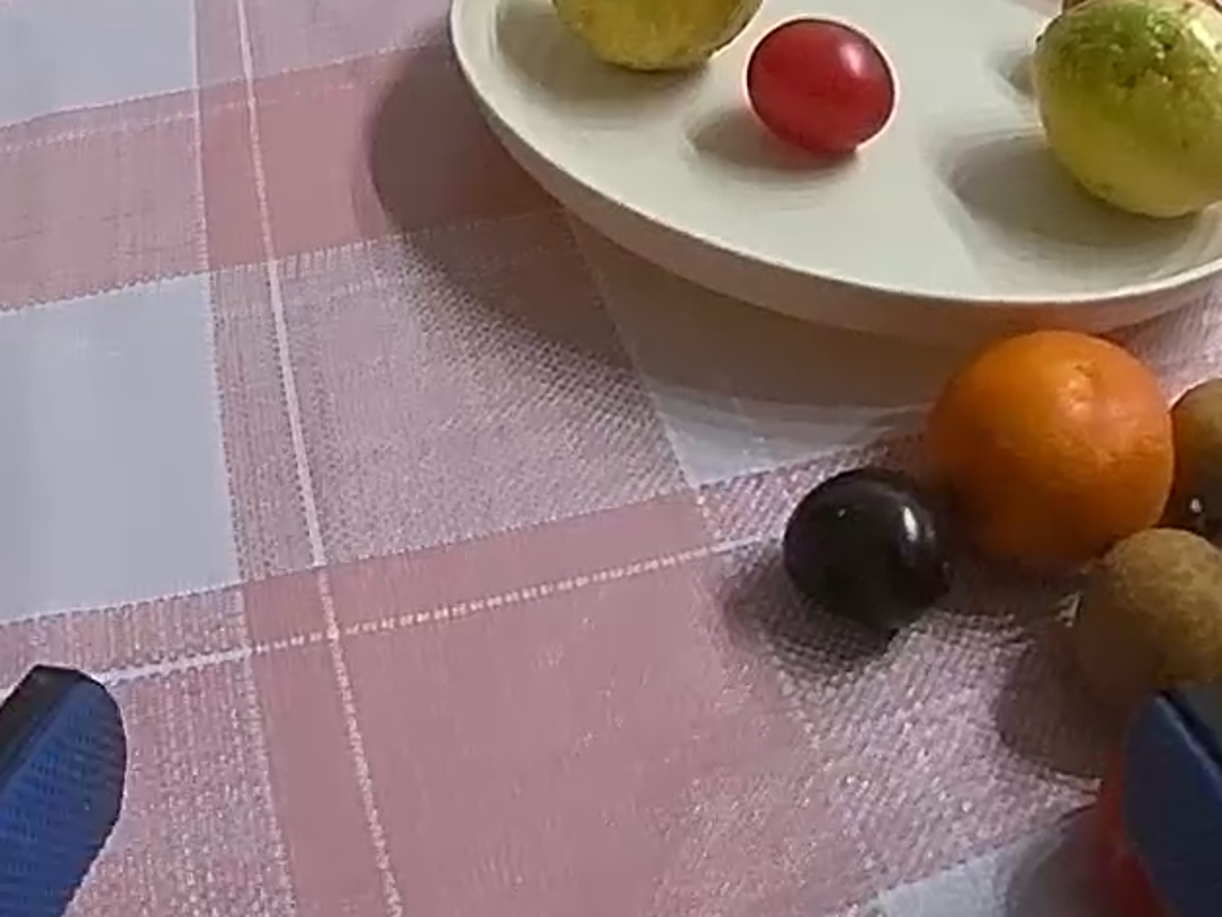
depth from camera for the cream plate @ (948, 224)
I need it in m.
0.251 metres
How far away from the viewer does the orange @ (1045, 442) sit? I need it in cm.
17.9 centimetres
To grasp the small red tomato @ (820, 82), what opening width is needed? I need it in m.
0.032 metres
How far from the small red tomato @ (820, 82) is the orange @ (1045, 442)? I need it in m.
0.107 metres
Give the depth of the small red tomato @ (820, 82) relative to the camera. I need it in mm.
255 millimetres
